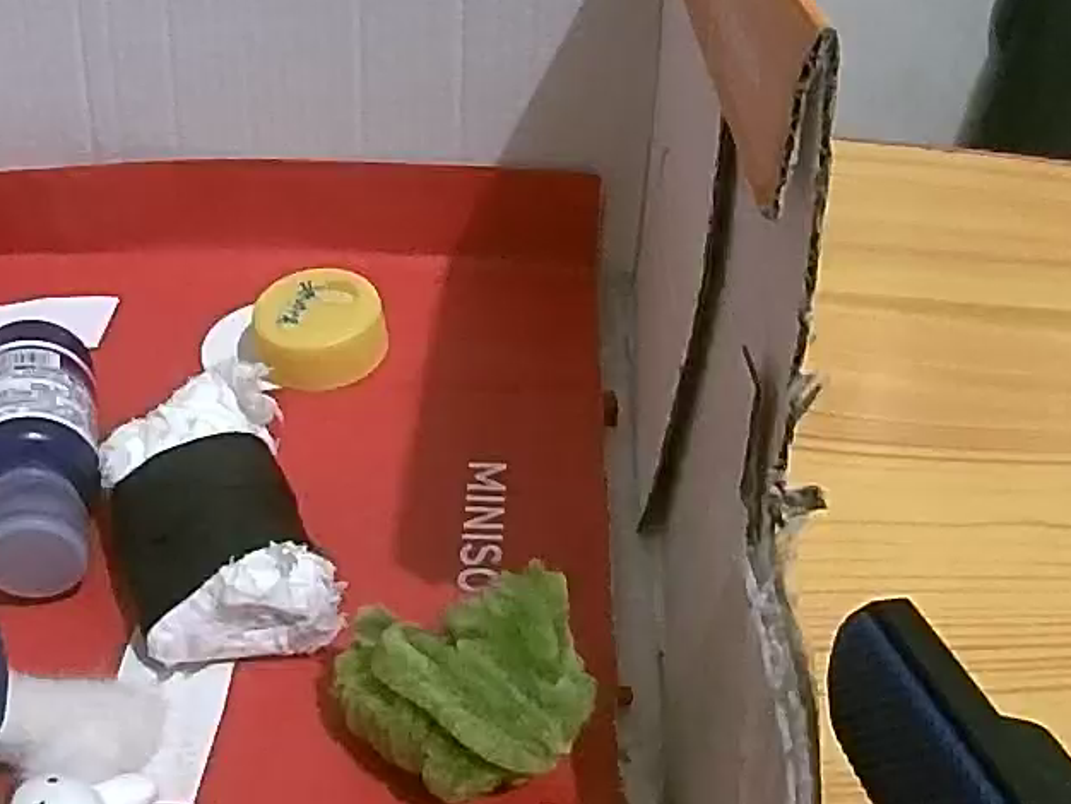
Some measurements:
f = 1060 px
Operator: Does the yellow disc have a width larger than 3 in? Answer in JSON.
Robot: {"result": false}
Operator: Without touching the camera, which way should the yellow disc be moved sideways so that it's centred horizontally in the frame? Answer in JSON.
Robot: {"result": "right"}
